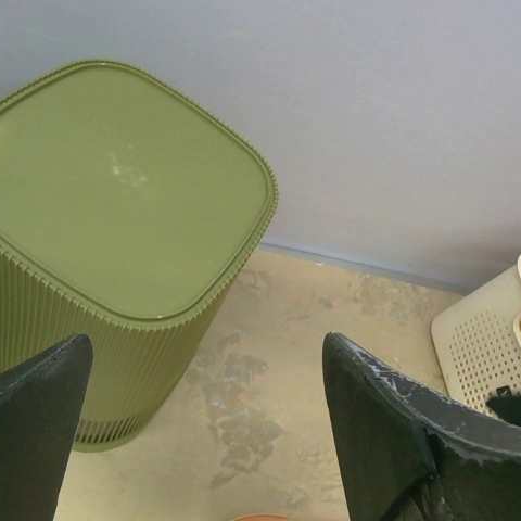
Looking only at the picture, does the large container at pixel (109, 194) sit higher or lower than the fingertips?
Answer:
Higher.
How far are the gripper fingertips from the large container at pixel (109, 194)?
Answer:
19.6 centimeters.
